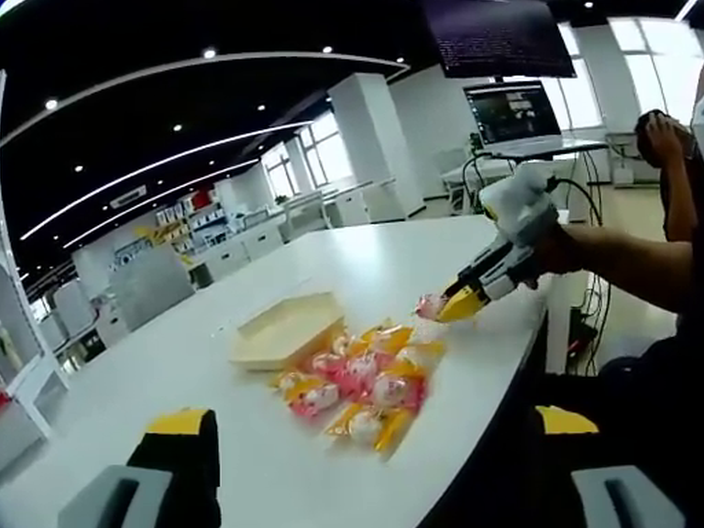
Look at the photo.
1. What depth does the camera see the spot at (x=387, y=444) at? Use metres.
0.223 metres, roughly.
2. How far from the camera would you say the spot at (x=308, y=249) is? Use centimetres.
The spot at (x=308, y=249) sits about 110.8 centimetres away.
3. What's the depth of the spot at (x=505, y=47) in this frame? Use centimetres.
64.7 centimetres, roughly.
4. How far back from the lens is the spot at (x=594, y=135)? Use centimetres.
The camera is 268.0 centimetres from the spot at (x=594, y=135).
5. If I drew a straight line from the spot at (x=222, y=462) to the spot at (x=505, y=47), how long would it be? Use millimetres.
That's roughly 1188 millimetres.
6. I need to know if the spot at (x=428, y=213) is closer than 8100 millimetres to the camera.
yes
